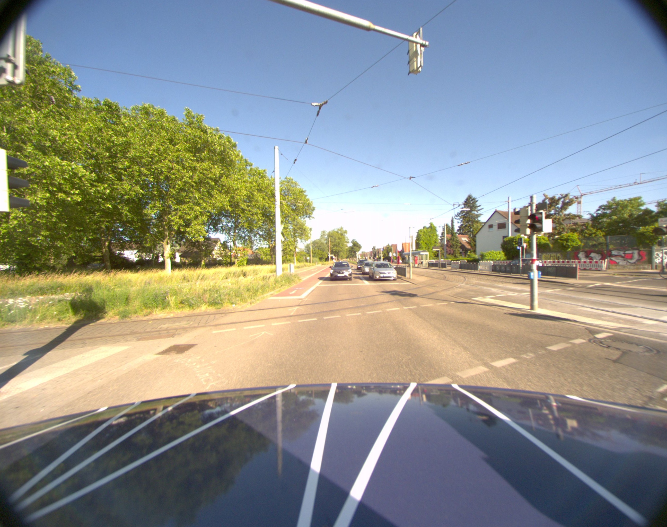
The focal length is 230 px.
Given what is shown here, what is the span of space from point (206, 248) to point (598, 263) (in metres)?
51.2

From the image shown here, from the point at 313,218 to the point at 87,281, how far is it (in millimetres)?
34151

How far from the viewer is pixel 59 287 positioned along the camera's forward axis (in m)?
12.7

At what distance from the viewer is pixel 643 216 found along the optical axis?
37.8 meters

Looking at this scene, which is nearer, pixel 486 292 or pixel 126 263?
pixel 486 292

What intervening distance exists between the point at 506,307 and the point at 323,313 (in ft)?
19.7

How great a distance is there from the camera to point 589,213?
5260cm

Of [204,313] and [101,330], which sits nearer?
[101,330]

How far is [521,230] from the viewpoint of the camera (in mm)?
6868

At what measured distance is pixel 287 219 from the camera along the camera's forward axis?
41171 mm

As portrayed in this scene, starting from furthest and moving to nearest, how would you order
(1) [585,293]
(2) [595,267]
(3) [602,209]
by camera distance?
(3) [602,209] → (2) [595,267] → (1) [585,293]

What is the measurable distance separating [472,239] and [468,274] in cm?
6454

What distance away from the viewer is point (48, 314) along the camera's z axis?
7056 mm

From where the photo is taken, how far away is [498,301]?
8753 mm

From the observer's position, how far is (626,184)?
237 feet

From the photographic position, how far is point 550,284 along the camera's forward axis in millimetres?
13663

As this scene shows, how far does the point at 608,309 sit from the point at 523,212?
13.2 ft

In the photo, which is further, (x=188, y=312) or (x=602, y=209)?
(x=602, y=209)

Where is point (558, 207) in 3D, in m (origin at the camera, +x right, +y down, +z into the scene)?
(30.52, -8.03, 31.96)

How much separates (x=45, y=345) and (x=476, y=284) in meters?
17.9

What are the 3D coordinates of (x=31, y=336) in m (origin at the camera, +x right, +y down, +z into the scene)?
(-7.69, 1.78, 5.94)

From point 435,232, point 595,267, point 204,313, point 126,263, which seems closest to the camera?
point 204,313

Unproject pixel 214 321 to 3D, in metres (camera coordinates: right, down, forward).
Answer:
(-3.60, 1.66, 7.04)
